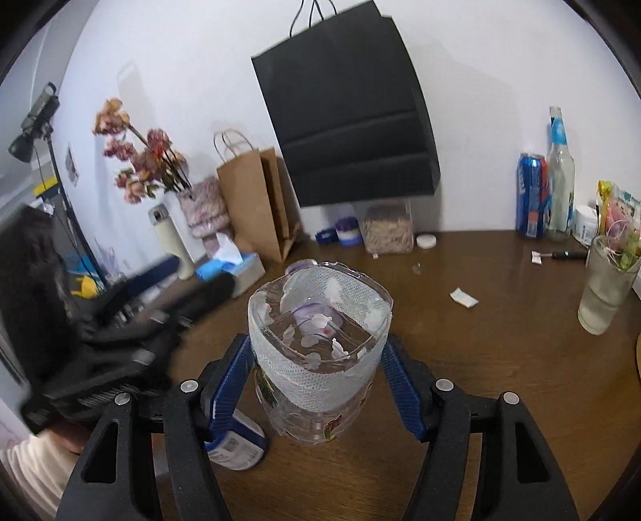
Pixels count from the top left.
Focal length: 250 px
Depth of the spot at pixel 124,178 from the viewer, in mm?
582 millimeters
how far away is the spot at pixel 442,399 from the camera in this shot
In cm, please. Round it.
7 centimeters
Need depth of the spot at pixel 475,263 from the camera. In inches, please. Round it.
14 inches
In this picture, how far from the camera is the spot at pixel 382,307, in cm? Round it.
11 centimeters
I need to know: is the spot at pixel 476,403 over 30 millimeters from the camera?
Yes
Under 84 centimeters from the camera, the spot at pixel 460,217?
Yes
